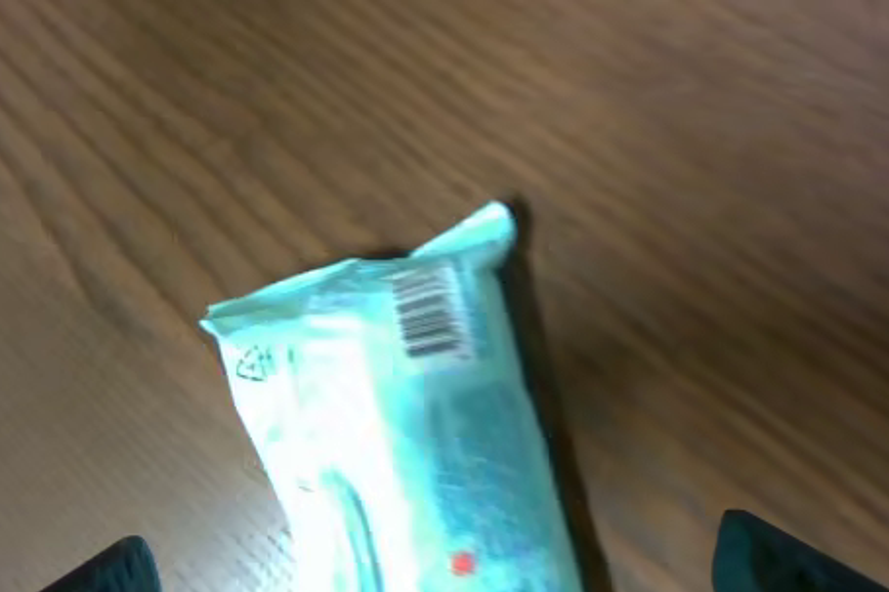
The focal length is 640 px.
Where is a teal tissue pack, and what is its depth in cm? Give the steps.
Location: (370, 354)
Edges: (286, 510), (546, 453)
Size in the image = sqrt((546 - 286)**2 + (510 - 453)**2) = 266 px
Real size ~ 6.3 cm
Depth = focal length * real size / size in the image = 640 * 6.3 / 266 = 15.2 cm
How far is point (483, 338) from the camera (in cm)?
14.5
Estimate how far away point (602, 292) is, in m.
0.16
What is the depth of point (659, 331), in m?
0.16
